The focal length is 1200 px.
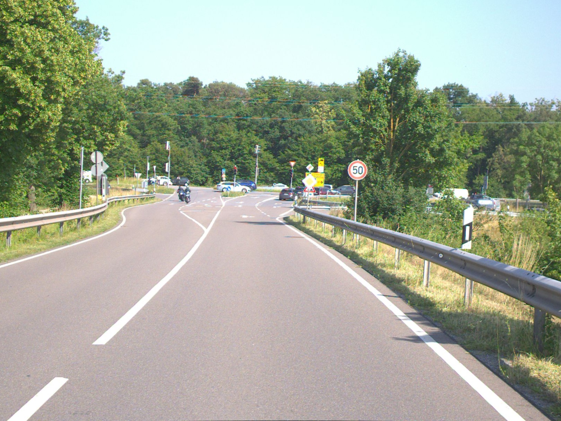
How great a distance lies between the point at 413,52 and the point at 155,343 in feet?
128

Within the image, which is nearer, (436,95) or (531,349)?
(531,349)

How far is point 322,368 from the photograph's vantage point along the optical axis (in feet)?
33.4

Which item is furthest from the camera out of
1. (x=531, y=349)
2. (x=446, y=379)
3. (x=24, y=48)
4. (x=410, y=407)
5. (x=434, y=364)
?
(x=24, y=48)

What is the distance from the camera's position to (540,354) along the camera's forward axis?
11.1 meters

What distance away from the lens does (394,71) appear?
49458mm

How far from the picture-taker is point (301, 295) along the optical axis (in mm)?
17189

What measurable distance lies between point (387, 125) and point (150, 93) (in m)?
10.9

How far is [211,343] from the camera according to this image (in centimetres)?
1176

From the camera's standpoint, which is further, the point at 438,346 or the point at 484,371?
the point at 438,346

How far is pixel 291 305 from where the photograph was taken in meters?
15.7

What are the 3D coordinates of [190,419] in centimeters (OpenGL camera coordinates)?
(-58, -136, -784)

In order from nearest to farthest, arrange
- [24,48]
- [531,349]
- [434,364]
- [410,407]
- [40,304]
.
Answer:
[410,407] → [434,364] → [531,349] → [40,304] → [24,48]

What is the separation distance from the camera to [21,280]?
63.1 feet

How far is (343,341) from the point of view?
39.4 feet

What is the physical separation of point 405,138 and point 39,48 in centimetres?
1837

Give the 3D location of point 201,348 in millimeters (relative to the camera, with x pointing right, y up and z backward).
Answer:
(-748, -1298, -11421)

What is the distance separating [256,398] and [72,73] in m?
29.3

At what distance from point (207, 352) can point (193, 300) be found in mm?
5007

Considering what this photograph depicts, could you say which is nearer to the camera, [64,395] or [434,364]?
[64,395]

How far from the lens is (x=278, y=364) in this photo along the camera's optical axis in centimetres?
1044

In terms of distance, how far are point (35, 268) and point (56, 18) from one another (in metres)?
17.0

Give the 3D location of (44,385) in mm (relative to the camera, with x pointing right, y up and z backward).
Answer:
(-1820, -1338, -9242)
